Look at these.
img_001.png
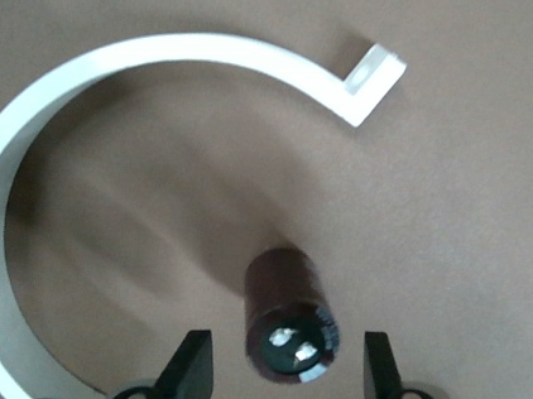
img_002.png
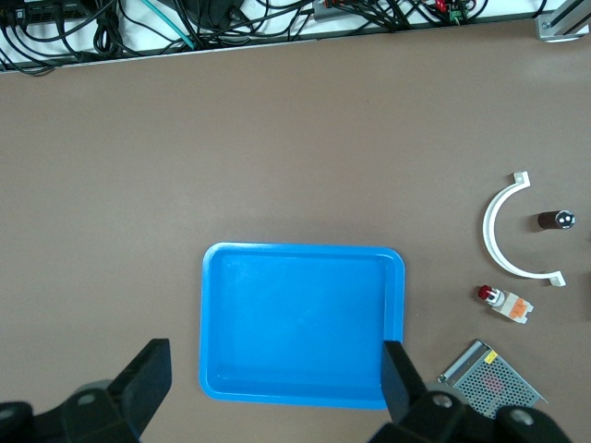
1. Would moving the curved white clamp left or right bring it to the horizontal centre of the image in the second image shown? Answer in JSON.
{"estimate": "left"}
